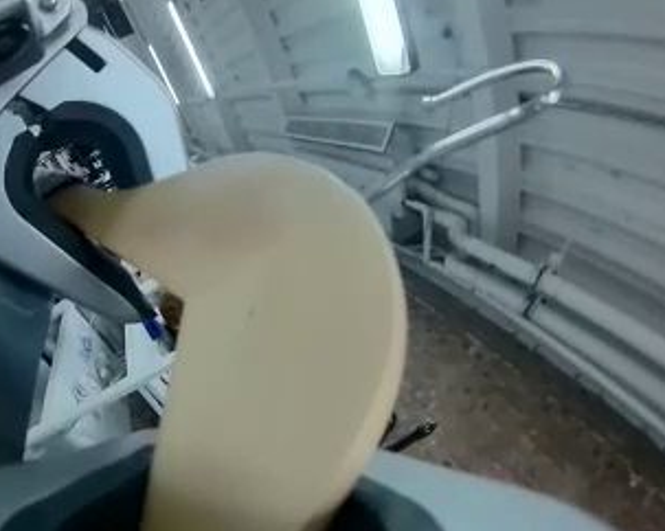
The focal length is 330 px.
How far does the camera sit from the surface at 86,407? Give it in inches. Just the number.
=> 36.5
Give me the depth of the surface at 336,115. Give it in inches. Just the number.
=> 100.2
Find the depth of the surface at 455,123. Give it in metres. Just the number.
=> 1.750
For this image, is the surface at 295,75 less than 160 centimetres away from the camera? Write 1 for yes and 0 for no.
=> 0
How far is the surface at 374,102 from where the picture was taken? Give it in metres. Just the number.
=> 2.135
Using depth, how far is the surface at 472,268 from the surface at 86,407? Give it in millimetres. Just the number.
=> 1788
